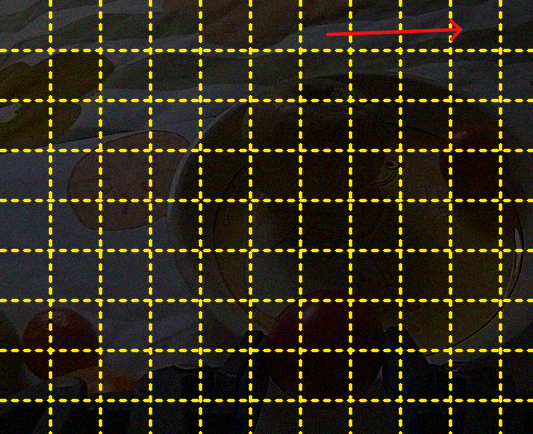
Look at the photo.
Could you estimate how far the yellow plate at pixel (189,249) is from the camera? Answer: 26.9 centimeters.
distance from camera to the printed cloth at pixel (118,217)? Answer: 32.7 centimeters.
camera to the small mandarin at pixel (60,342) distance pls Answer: 24.7 centimeters.
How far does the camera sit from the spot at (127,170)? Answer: 35.2 centimeters.
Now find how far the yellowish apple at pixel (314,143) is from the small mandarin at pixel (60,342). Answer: 14.7 centimeters.
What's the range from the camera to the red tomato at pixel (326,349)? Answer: 13.7 centimeters.
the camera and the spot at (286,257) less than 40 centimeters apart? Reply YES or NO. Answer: YES.
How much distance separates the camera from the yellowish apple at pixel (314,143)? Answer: 26.4 centimeters.
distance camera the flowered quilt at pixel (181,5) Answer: 83.0 centimeters.
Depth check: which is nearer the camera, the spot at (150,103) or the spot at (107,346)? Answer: The spot at (107,346).
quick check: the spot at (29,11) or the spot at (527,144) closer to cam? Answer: The spot at (527,144).
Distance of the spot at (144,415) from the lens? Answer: 9.0 centimeters.
